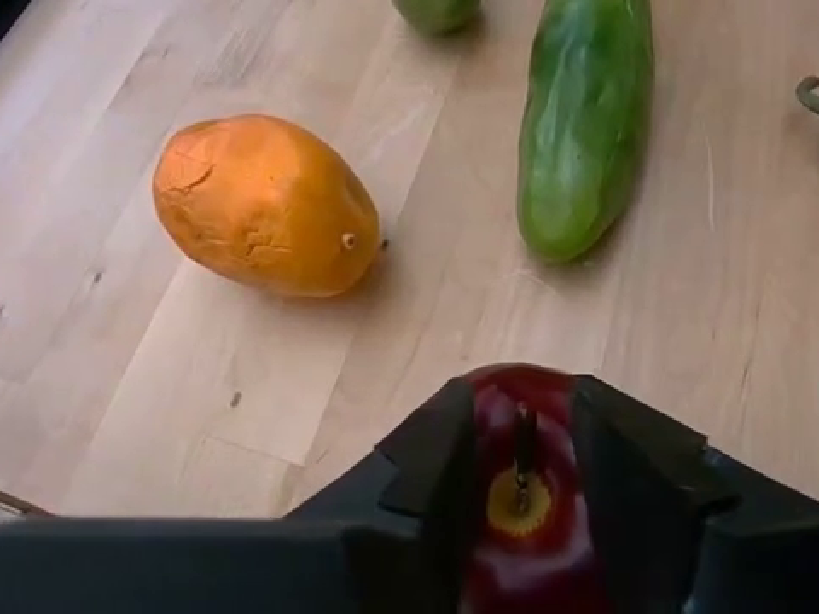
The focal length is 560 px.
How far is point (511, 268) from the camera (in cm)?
21.2
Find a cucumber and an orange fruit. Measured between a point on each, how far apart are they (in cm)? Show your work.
Cucumber: at (592, 62), depth ≈ 19.1 cm
Orange fruit: at (263, 202), depth ≈ 17.3 cm
Gap across the image ≈ 12.0 cm
Depth gap = 19.1 − 17.3 = 1.8 cm
Straight-line distance = √(gap across the image² + depth gap²) = √(12.0² + 1.8²) = 12.1 cm
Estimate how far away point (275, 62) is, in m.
0.282
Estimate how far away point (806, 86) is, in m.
0.203
